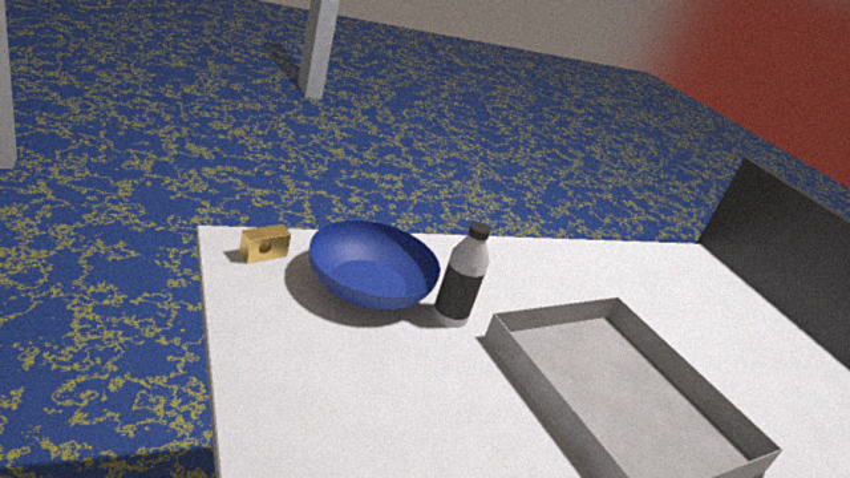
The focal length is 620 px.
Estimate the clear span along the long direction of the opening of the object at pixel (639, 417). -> Approximately 31.9 cm.
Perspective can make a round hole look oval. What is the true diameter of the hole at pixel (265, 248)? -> Approximately 2.1 cm.
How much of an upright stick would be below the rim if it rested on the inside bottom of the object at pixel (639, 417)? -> Approximately 4.3 cm.
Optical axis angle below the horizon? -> Approximately 30 degrees.
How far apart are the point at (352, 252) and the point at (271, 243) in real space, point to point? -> Approximately 13.4 cm.
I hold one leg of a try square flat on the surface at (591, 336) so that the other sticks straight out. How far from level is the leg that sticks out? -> Approximately 90 degrees.
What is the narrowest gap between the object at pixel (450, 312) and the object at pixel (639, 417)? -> Approximately 3.3 cm.
